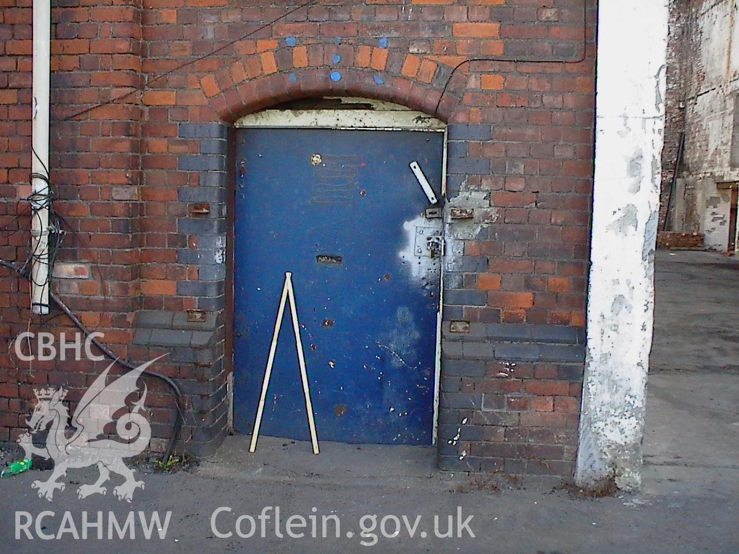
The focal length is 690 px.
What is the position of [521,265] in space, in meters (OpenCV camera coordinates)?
(0.90, -0.07, 4.09)

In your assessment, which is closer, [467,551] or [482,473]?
[467,551]

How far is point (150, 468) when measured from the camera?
419cm

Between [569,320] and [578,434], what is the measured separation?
673mm

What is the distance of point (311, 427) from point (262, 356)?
1.88ft

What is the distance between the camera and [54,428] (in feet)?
14.3

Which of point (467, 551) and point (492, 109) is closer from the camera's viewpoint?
point (467, 551)

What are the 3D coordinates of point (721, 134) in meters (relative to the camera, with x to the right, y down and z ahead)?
(9.96, -4.02, 19.47)

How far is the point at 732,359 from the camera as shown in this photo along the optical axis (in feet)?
23.9

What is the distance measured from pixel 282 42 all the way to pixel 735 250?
700 inches

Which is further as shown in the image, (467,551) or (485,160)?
(485,160)

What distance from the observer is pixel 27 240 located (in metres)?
4.28

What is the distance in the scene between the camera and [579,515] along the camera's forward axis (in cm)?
373

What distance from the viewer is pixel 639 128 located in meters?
3.85

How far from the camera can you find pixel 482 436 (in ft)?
13.5

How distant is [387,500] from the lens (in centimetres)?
387

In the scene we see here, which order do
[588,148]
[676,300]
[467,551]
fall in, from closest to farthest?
[467,551] → [588,148] → [676,300]

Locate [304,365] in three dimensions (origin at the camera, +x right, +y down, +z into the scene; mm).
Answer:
(-429, 582, 4551)

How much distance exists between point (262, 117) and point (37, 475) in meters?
2.59

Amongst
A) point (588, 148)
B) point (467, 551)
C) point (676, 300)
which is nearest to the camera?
point (467, 551)

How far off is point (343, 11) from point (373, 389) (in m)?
2.37

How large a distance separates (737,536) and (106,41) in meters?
4.45

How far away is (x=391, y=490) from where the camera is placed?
399 cm
